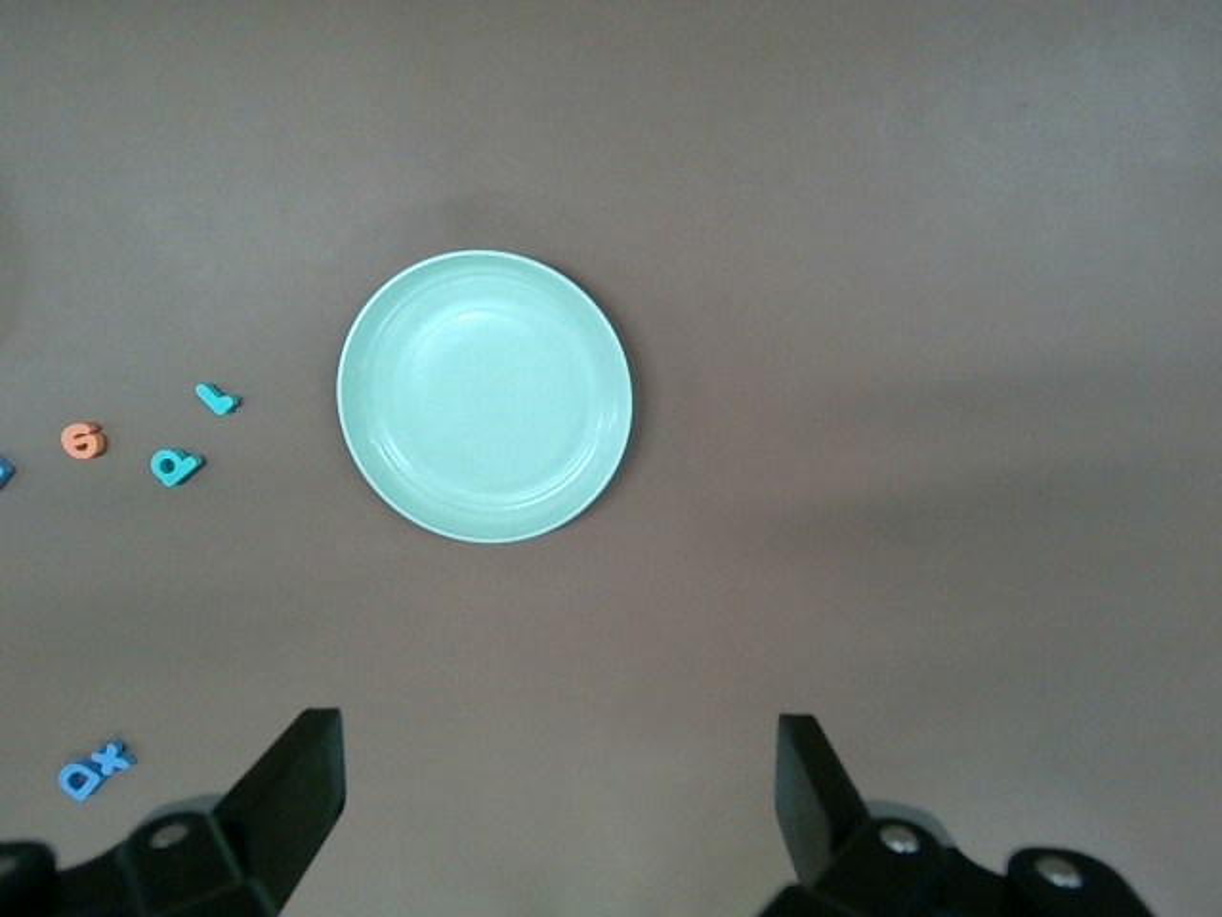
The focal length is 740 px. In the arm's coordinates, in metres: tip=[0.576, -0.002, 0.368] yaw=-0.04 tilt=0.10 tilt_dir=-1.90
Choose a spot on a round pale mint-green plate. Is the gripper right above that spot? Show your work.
Round pale mint-green plate: at (485, 386)
Spot straight below the gripper: (610, 438)
Gap right in the image: about -0.086 m
Gap up in the image: about 0.035 m
Image right, in the arm's axes = (cos(yaw), sin(yaw)) = (cos(-0.04), sin(-0.04)) = (0.999, -0.040)
Image up, in the arm's axes = (-sin(yaw), cos(yaw)) = (0.040, 0.999)
Move = gap right * image right + gap up * image up = -0.086 * (0.999, -0.040) + 0.035 * (0.040, 0.999) = (-0.085, 0.038) m
Goal = tip + move = (0.576, -0.002) + (-0.085, 0.038) = (0.491, 0.036) m
Distance to move = sqrt((-0.085)^2 + 0.038^2) = 0.093 m
Lined up (within 0.02 m)? 0.093 >= 0.02, so no
